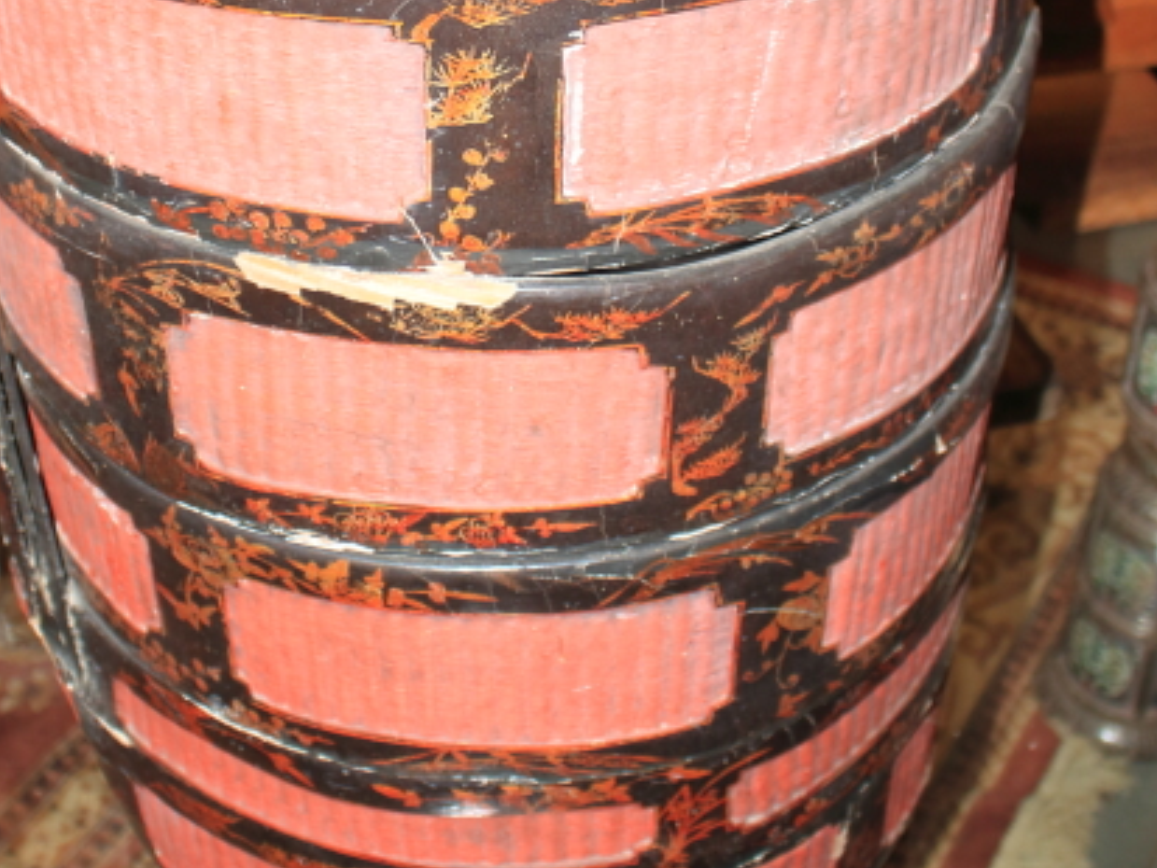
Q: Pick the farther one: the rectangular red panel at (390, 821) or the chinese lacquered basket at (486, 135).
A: the rectangular red panel
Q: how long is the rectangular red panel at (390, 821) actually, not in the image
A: 18.7 centimetres
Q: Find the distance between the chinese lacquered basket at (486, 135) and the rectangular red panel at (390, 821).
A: 29.1 centimetres
